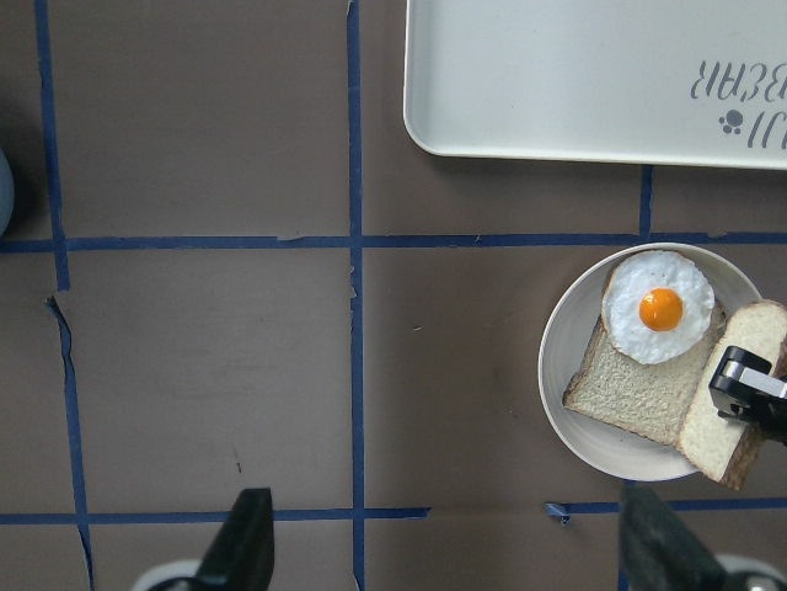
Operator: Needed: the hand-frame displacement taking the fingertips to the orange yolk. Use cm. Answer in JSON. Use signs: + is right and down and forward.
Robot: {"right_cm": 19.0, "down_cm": -1.8, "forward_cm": 29.0}
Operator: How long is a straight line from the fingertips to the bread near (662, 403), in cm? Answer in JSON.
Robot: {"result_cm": 37.8}
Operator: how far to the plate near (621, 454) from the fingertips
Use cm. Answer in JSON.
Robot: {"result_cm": 37.7}
